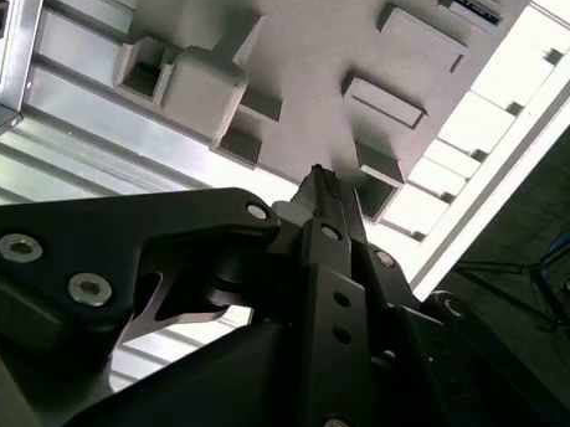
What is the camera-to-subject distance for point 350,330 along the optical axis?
0.283 feet

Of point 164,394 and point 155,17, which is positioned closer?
point 164,394

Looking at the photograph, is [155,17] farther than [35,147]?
No

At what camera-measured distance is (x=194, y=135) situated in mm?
366

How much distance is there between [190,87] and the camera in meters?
0.197

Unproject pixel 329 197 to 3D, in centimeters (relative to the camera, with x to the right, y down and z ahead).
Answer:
(1.3, -0.5, 14.6)

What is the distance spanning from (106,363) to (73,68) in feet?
1.035

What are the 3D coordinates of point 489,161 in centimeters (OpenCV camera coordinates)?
(15.1, -3.8, 36.1)

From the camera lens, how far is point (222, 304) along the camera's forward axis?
109 mm

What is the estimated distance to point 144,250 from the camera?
0.089 metres

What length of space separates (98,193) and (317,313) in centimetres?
34.5

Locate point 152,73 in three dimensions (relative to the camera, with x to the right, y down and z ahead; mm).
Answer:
(-86, -90, 321)

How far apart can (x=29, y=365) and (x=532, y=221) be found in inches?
56.34

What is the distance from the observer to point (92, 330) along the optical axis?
0.070 metres

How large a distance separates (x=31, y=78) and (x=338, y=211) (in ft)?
0.978

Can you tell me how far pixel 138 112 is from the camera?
35.8cm

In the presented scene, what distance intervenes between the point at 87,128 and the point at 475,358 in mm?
334

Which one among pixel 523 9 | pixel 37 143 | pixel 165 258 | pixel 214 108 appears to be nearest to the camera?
pixel 165 258

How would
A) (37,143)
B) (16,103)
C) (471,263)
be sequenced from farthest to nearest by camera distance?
(471,263), (37,143), (16,103)

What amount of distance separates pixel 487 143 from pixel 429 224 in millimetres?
76

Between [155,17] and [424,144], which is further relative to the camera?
[424,144]

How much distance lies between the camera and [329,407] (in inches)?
2.66

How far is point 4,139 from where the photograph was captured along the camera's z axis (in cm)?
37.2
